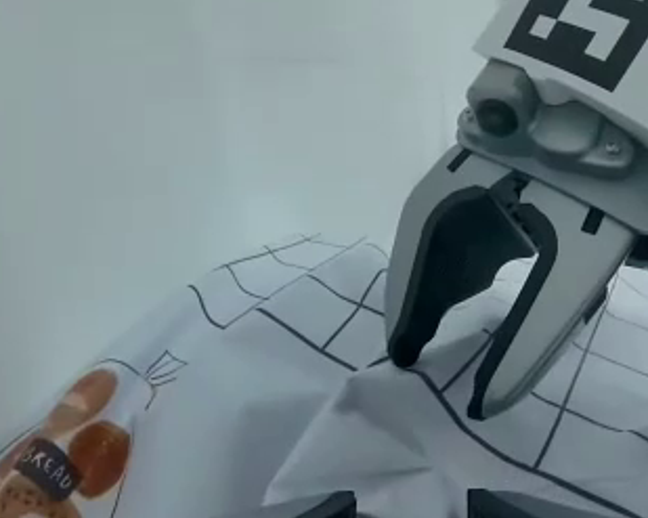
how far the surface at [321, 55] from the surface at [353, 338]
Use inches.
Roughly 18.7 in
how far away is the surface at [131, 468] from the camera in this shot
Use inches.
Roughly 6.4 in
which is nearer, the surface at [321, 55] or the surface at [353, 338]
The surface at [353, 338]
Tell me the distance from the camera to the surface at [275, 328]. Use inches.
Roughly 9.0 in
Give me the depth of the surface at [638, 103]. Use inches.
Roughly 2.5 in
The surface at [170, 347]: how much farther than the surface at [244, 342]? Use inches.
Roughly 1.6 in
